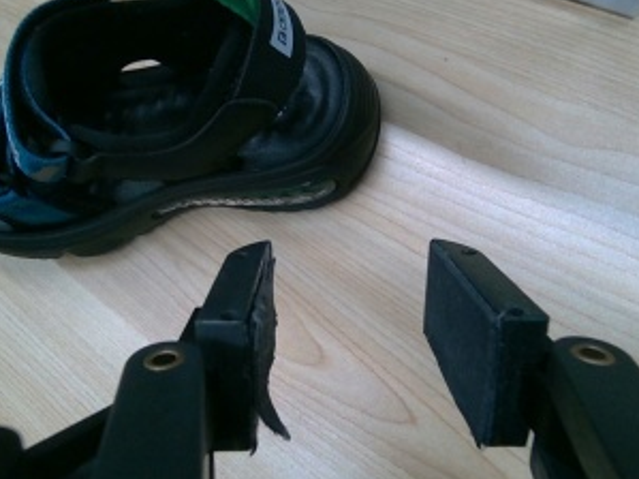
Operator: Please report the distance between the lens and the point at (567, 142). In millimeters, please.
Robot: About 182 mm.
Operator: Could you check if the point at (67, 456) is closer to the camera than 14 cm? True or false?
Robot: True.
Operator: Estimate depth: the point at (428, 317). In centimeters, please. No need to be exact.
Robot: About 11 cm.
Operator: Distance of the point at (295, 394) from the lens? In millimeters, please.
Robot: About 180 mm.
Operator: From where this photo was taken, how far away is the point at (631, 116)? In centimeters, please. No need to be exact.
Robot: About 18 cm.
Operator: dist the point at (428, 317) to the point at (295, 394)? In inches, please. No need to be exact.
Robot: About 3 in.
